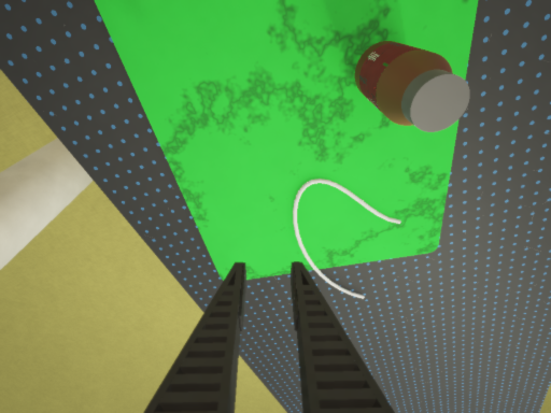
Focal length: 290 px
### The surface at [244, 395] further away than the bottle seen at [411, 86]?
Yes.

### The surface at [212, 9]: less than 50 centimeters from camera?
Yes.

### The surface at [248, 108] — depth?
About 24.7 centimeters.

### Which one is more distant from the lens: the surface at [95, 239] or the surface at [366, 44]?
The surface at [95, 239].

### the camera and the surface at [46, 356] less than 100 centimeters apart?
No.

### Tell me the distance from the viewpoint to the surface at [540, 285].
About 38.6 centimeters.

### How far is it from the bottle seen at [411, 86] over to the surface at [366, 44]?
About 8.9 centimeters.

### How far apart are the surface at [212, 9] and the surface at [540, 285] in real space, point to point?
About 50.5 centimeters.

